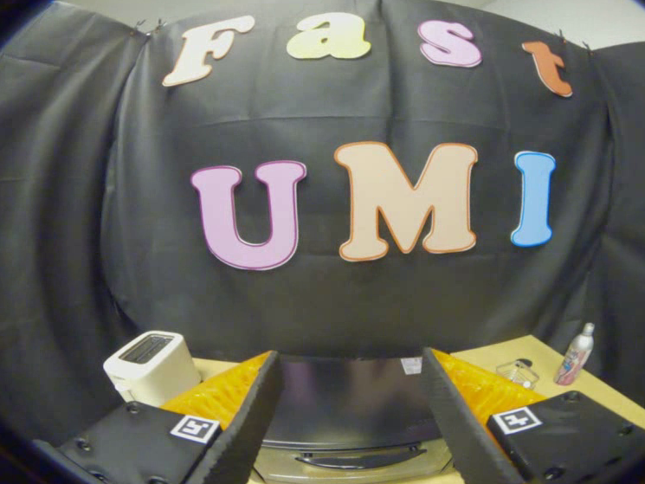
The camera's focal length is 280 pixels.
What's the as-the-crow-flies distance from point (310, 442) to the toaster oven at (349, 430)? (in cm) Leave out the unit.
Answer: 5.0
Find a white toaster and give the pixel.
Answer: (150, 365)
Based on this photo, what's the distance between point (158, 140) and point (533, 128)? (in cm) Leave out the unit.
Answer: 109.4
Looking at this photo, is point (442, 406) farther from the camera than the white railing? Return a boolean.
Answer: Not found.
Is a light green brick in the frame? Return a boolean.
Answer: False
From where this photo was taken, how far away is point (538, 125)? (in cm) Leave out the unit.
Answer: 59.8
